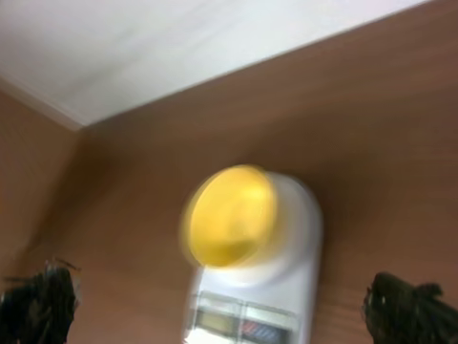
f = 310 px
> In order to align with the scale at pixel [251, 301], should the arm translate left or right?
Looks like right.
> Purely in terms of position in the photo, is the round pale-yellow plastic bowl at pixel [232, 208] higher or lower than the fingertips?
In the photo, the round pale-yellow plastic bowl at pixel [232, 208] appears higher than the fingertips.
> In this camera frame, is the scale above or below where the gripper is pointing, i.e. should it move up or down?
Nudge it down.
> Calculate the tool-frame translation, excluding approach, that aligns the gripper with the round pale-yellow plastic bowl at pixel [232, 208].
You'd move 0.8 centimetres right and 13.6 centimetres down.
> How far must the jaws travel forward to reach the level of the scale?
That'd be 18.2 centimetres.
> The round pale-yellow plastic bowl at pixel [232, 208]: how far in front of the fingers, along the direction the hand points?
26.9 centimetres.
